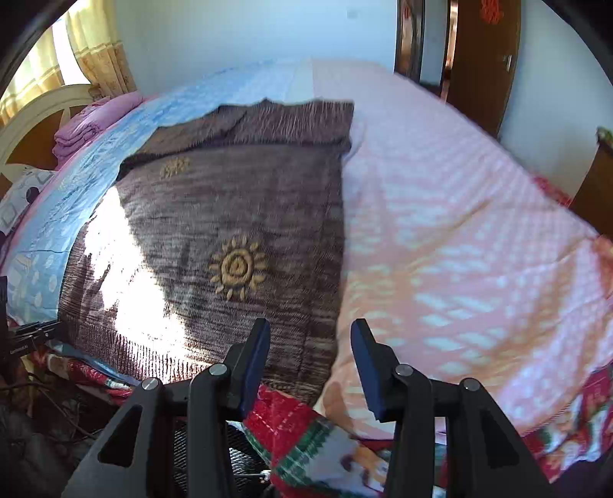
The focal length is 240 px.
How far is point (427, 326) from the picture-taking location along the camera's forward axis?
0.137 m

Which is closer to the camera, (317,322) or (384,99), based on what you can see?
(317,322)

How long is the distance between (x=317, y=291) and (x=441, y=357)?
0.340 feet

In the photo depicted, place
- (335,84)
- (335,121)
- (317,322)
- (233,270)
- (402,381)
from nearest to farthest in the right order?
(402,381)
(317,322)
(233,270)
(335,121)
(335,84)

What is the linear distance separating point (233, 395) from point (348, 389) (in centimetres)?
8.7

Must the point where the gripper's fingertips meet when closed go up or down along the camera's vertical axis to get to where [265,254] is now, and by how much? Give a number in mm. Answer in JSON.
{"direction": "up", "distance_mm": 45}

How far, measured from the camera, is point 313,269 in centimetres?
19.1

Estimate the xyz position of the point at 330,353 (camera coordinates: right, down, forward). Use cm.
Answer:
(1.5, 6.2, 15.6)

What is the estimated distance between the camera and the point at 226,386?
0.066 meters

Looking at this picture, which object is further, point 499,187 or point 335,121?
point 335,121

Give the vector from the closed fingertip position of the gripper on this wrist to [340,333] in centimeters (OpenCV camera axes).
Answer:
(2.1, 1.3, 3.3)

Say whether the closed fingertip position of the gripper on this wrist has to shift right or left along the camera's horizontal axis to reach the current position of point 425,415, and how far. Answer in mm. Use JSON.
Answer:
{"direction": "right", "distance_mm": 32}

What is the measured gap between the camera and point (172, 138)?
0.362m

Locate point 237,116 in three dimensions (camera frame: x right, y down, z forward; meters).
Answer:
(-0.136, -0.281, 0.372)

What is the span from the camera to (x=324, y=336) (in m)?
0.164

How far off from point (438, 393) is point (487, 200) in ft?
0.868

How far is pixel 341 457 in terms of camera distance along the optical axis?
0.292 feet

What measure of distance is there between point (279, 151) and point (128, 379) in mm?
318

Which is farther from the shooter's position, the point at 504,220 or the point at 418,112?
the point at 418,112

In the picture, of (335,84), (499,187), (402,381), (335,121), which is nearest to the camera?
(402,381)

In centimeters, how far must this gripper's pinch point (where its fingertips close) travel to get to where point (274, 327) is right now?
5.2

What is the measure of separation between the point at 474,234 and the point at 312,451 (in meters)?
0.211

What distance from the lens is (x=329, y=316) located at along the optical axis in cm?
17.1

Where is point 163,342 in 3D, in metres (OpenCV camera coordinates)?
(-0.131, 0.071, 0.176)

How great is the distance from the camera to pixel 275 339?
16.8 centimetres

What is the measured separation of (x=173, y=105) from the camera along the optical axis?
0.608 metres
